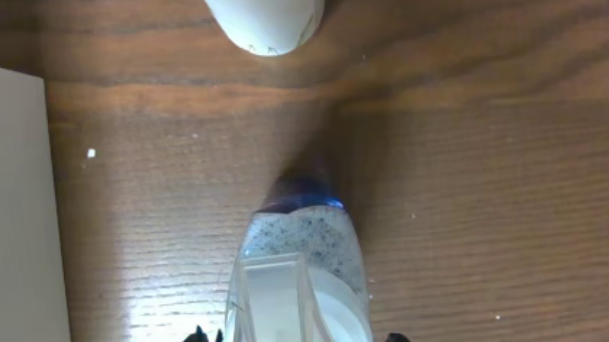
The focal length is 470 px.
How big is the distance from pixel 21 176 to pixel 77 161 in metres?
0.034

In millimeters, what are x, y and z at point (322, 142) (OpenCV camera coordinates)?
(9, -14, 246)

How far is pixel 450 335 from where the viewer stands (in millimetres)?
252

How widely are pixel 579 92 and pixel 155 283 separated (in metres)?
0.244

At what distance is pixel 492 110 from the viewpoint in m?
0.246

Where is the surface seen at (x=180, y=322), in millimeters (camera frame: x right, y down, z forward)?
(-68, 83, 251)

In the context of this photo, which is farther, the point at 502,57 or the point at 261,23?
the point at 502,57

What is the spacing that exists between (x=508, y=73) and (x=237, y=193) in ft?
0.501

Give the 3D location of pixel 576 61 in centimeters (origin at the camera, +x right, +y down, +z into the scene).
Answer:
(13.8, -5.5, 24.5)

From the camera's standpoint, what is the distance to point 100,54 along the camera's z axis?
0.798ft

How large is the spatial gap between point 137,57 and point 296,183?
4.11 inches

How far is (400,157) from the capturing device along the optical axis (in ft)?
0.811

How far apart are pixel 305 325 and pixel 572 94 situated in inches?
8.72

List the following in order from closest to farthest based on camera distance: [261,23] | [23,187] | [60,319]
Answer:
1. [261,23]
2. [23,187]
3. [60,319]

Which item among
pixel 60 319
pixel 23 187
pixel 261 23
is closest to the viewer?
pixel 261 23

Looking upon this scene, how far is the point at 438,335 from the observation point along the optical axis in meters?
0.252

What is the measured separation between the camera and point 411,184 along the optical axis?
0.248 meters

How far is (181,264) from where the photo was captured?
249mm

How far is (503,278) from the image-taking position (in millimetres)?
251

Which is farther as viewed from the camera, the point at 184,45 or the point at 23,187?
the point at 184,45

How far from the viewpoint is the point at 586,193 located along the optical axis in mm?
248

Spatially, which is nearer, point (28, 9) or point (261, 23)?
point (261, 23)

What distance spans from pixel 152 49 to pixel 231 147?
0.208ft
